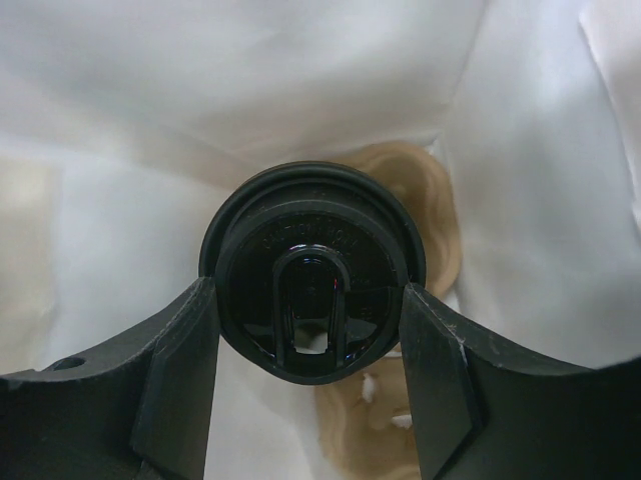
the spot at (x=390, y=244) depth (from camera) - 13.1 cm
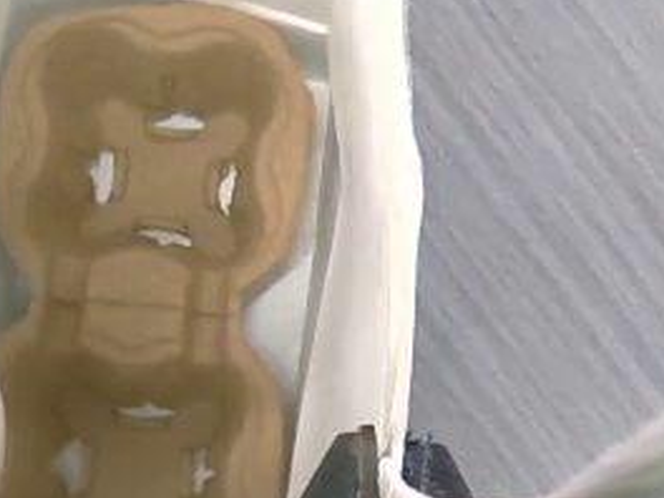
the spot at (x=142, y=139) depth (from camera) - 34.4 cm
